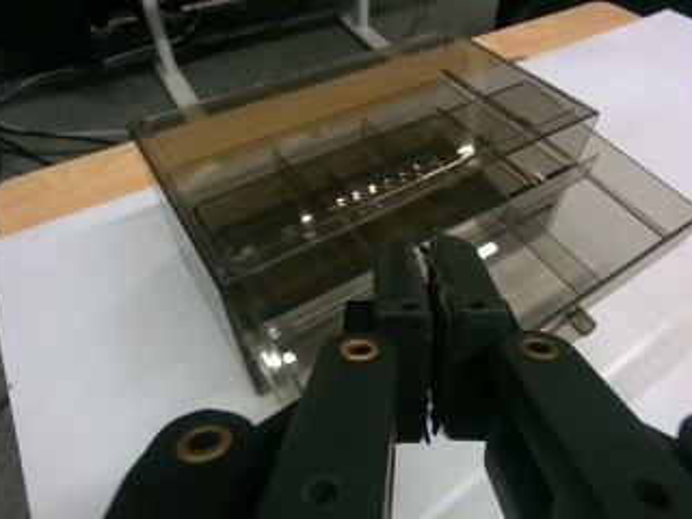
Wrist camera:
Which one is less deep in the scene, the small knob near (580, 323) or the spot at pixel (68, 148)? small knob near (580, 323)
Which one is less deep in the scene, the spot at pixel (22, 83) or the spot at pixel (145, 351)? spot at pixel (145, 351)
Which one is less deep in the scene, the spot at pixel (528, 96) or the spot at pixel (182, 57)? spot at pixel (528, 96)
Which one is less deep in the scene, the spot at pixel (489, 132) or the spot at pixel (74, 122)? spot at pixel (489, 132)
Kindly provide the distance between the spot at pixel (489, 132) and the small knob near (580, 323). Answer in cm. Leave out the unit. 17.0
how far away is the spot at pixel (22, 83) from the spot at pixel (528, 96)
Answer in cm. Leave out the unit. 189.6
